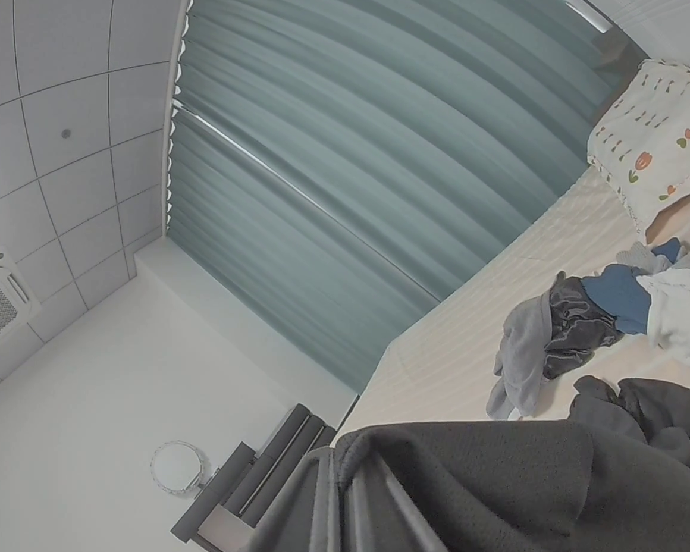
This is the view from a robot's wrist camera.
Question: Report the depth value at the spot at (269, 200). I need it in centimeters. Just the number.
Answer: 222.8

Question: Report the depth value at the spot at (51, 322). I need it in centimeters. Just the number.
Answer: 222.9

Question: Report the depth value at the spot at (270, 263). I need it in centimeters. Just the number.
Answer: 262.5

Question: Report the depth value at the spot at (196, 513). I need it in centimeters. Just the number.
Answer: 191.8

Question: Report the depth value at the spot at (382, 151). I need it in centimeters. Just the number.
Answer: 164.7

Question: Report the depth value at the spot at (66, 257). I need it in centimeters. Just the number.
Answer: 206.5

